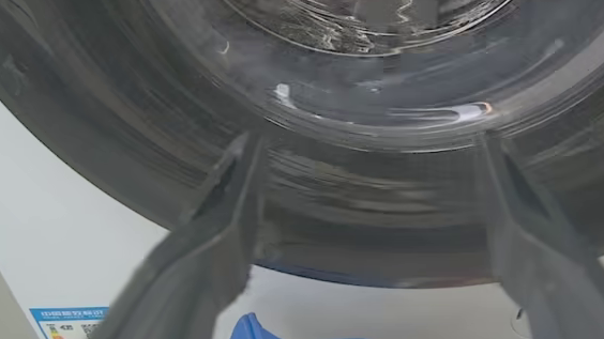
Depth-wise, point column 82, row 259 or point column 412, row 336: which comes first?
Point column 82, row 259.
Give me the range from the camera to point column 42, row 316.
Approximately 505 mm.
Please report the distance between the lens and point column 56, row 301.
Approximately 490 mm.
